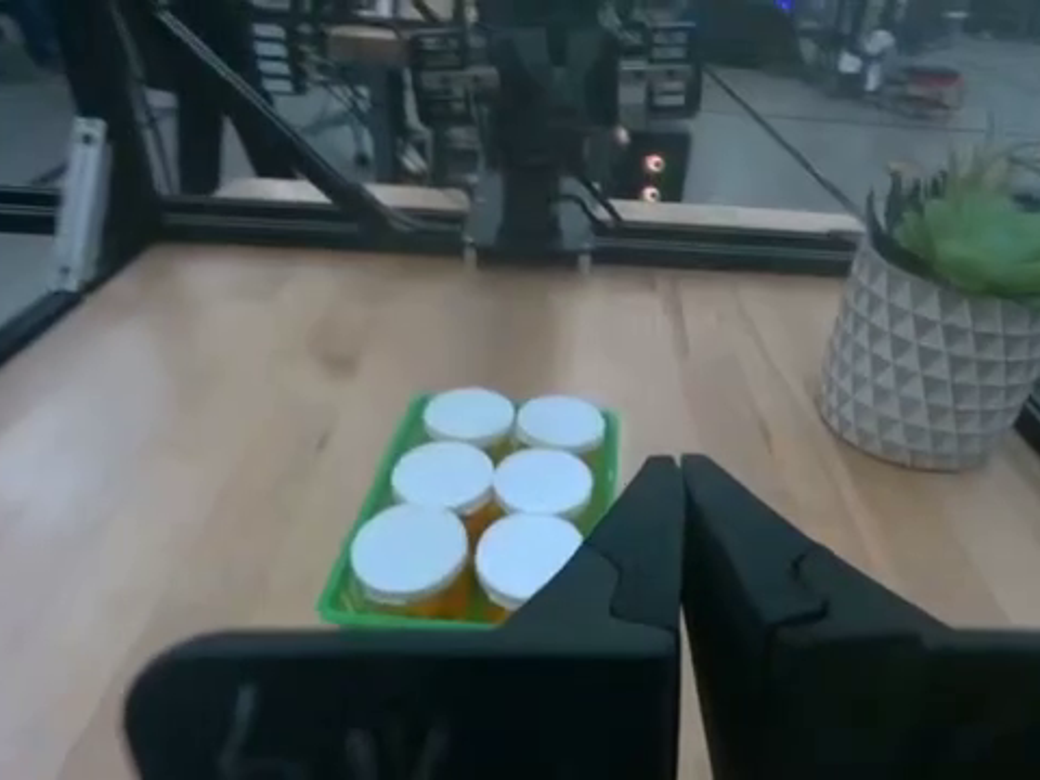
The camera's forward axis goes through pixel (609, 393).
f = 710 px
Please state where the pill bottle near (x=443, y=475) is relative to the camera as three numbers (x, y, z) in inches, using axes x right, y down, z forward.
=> (-2.9, 1.6, 12.6)
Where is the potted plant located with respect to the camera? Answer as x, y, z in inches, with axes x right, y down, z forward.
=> (7.9, -2.2, 15.7)
